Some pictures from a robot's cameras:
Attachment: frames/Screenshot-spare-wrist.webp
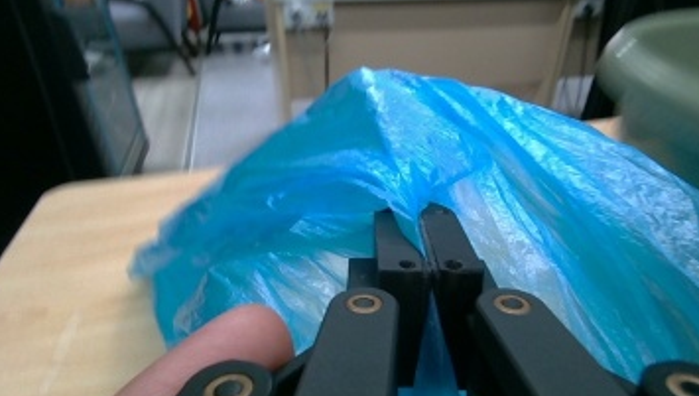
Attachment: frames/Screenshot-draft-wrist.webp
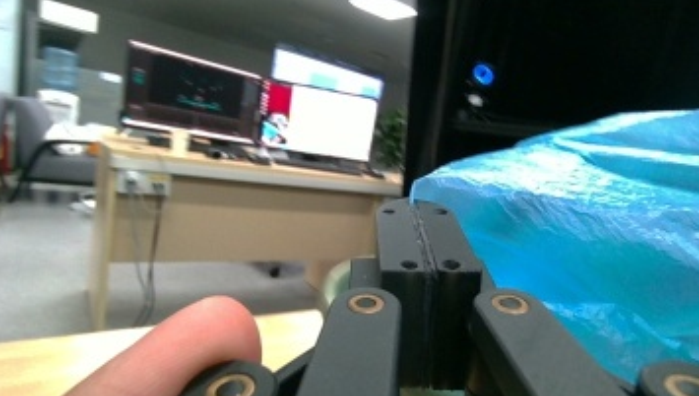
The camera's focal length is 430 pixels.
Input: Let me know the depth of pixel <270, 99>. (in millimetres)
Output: Approx. 2226 millimeters
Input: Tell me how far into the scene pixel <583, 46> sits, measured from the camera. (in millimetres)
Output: Approx. 1317 millimeters
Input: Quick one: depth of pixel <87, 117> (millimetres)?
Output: Approx. 4578 millimeters
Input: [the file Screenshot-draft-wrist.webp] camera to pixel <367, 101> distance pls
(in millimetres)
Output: Approx. 2330 millimeters
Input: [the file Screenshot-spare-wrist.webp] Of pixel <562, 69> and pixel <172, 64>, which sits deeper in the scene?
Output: Pixel <172, 64>
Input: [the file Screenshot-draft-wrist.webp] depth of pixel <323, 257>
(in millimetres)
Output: Approx. 2081 millimeters
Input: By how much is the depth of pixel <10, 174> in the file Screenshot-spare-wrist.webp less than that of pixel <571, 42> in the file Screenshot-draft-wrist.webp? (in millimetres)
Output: 217 millimeters
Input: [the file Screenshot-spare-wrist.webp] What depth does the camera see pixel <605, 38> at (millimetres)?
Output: Approx. 1411 millimeters
